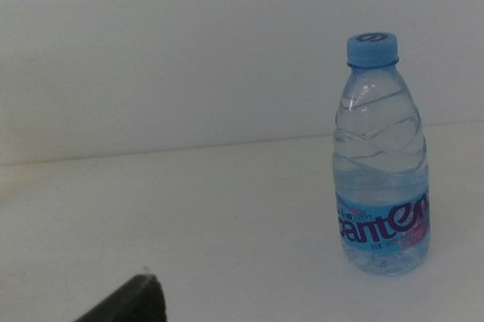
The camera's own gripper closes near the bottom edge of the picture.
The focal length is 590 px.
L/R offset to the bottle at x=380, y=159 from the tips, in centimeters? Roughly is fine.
3 centimeters right to line up with the bottle at x=380, y=159.
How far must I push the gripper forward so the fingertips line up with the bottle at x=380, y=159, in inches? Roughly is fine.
About 10 inches along the axis.
